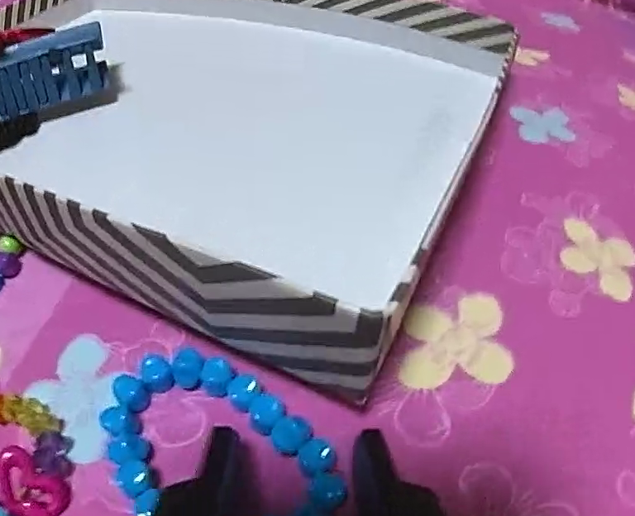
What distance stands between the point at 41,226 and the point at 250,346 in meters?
0.07

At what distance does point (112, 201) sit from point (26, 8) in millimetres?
239

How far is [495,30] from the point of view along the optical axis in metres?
0.25

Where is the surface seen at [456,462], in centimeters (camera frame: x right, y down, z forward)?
(3.8, 5.4, 12.4)

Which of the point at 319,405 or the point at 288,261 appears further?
the point at 288,261

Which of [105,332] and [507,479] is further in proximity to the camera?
[105,332]

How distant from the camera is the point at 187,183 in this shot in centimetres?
19.5

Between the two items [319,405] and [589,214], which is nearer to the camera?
[319,405]

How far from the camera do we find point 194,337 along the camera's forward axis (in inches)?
5.91

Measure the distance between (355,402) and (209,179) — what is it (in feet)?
0.35

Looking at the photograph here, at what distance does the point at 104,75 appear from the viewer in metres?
0.23

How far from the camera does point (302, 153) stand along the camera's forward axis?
20.8cm

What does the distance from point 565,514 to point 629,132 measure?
0.22m

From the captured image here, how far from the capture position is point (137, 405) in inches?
5.13

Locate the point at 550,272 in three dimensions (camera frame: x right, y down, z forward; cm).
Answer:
(8.5, 0.4, 17.0)

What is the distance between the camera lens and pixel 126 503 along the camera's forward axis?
0.11m

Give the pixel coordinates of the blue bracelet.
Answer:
[291, 434]

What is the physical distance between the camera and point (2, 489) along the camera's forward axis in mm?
105
